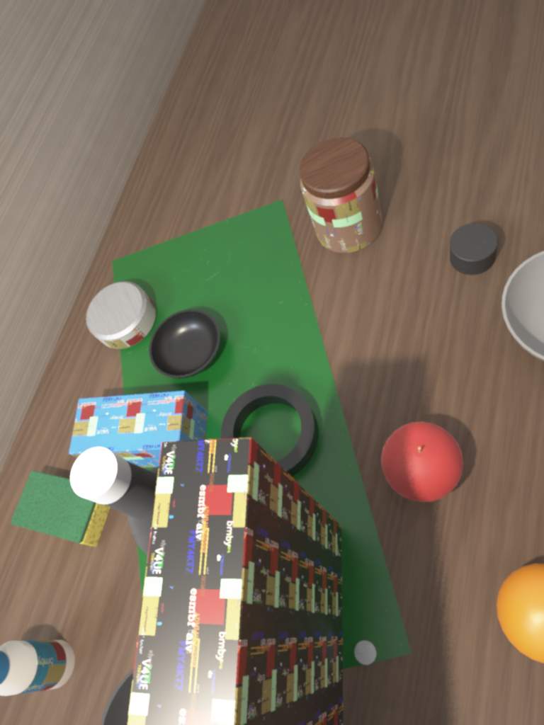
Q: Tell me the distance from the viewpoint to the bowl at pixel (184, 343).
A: 715 millimeters.
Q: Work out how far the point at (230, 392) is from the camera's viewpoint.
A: 674 millimeters.
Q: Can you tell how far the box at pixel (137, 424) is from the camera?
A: 609 millimeters.
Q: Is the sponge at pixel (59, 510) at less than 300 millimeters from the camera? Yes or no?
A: No.
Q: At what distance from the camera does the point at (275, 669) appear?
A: 323 millimeters.
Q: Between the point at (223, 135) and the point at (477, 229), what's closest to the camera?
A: The point at (477, 229).
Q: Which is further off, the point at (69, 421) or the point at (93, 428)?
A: The point at (69, 421).
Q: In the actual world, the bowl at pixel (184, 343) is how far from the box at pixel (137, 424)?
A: 143 millimeters.
